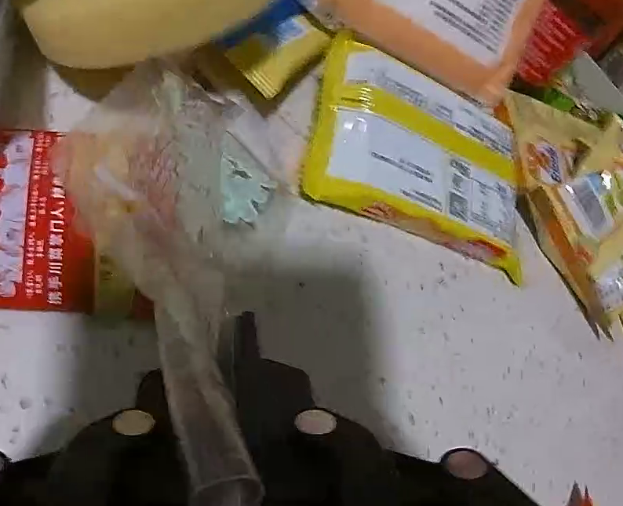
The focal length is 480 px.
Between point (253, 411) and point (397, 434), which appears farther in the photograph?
point (397, 434)

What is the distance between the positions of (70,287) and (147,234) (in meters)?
0.02

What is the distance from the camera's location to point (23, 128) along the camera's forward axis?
0.12 m

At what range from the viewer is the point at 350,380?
14.6 cm

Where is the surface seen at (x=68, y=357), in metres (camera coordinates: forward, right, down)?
(0.107, -0.059, 0.027)

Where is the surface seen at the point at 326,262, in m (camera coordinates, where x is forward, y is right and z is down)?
(0.161, 0.005, 0.003)

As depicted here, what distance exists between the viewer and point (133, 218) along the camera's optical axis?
117 mm

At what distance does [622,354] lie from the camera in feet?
0.80

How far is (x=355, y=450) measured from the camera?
76 millimetres

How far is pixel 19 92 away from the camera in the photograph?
129mm

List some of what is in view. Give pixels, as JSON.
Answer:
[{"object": "clear crumpled plastic wrapper", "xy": [180, 191]}]

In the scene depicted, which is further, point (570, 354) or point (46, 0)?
point (570, 354)

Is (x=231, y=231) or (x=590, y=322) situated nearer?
(x=231, y=231)

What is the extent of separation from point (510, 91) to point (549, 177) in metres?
0.08

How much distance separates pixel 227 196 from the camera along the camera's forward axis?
0.483 feet

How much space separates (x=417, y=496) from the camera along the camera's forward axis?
0.240 ft

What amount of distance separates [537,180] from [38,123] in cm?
22.9

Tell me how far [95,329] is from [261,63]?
10.3 centimetres
